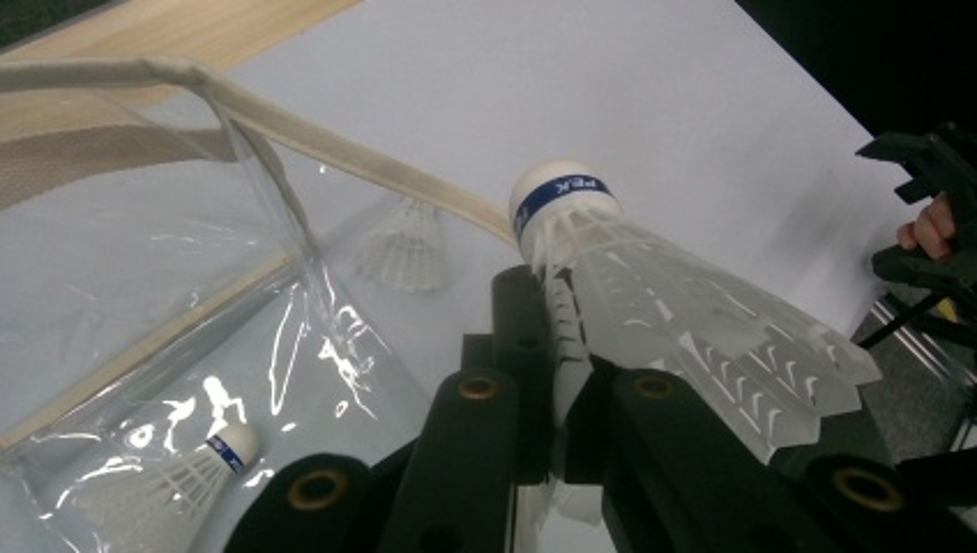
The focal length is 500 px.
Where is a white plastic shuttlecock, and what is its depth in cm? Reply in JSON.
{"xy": [402, 250], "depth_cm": 36.6}
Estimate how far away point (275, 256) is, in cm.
34.2
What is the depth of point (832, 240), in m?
0.464
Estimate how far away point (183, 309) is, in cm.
32.1
